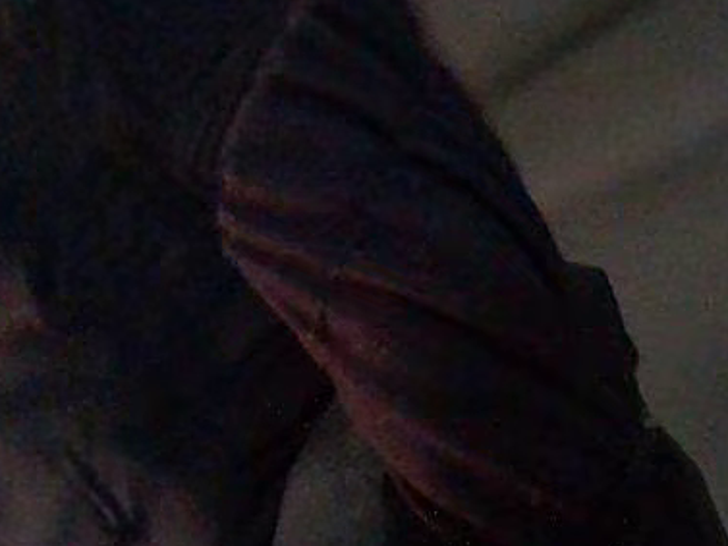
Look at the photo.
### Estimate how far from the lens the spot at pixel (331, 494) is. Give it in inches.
Approximately 2.6 in.

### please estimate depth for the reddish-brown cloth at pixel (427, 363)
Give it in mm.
Its depth is about 62 mm.

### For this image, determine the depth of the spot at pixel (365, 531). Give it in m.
It's about 0.062 m away.

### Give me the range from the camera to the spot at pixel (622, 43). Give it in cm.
It's 87.1 cm away.

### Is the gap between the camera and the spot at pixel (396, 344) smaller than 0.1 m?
Yes

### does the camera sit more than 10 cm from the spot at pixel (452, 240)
No

